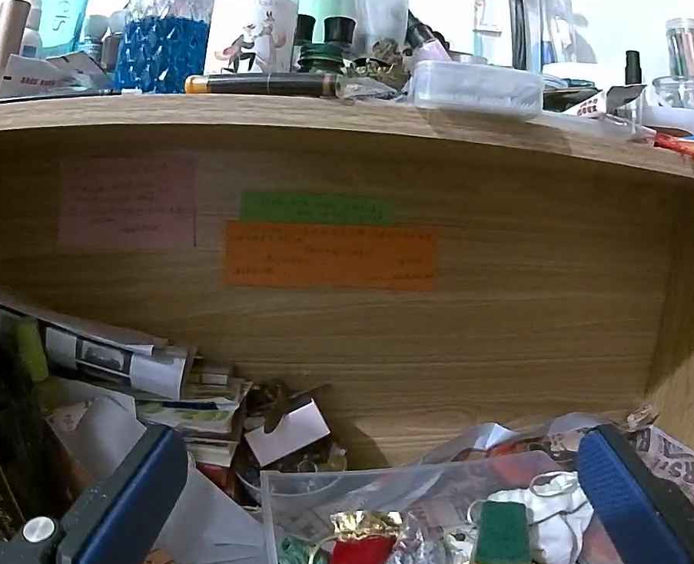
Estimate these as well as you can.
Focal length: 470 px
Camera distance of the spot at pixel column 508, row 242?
Roughly 18.2 in
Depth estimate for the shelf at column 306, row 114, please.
Roughly 8.4 in
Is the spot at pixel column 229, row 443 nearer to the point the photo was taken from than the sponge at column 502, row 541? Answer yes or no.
No
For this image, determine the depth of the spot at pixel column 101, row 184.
Roughly 15.8 in
